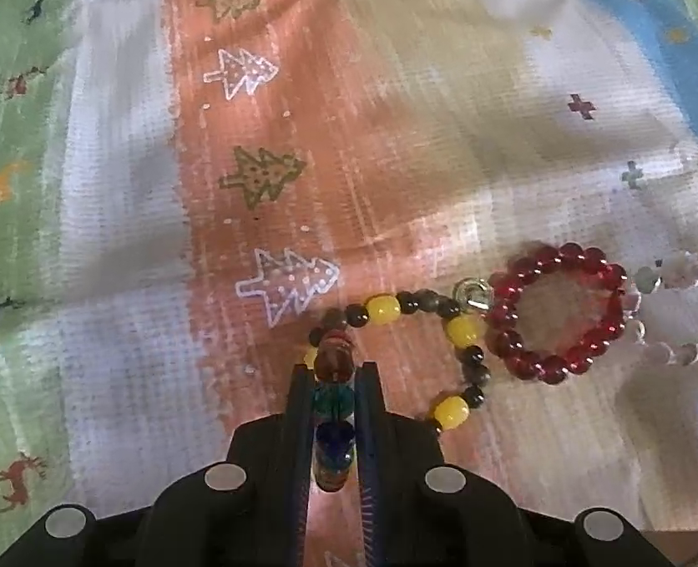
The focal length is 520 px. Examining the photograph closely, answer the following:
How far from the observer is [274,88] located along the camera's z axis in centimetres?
26.3

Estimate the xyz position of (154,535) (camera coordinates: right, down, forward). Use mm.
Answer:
(-28, 37, 65)

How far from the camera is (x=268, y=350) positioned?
212 mm

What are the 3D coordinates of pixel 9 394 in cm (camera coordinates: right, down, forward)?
(-15.0, 5.1, 18.8)

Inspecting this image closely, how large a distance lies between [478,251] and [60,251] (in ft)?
0.65

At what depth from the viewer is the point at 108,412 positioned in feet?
0.63

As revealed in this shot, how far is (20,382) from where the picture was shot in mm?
190

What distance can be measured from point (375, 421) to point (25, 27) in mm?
357

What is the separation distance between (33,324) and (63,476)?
6.8 centimetres

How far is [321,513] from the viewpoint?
188mm

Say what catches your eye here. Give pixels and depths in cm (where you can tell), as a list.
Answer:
- yellow-and-dark bead bracelet (462,341)
- striped cloth (158,108): 25.4 cm
- multicoloured glass bead bracelet (333,431)
- red bead bracelet (558,312)

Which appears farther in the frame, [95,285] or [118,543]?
[95,285]

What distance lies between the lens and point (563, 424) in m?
0.21

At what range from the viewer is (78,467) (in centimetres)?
18.3

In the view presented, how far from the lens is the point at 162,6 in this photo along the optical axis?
28.2 centimetres

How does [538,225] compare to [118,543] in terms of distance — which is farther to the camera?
[538,225]

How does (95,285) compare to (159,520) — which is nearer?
(159,520)
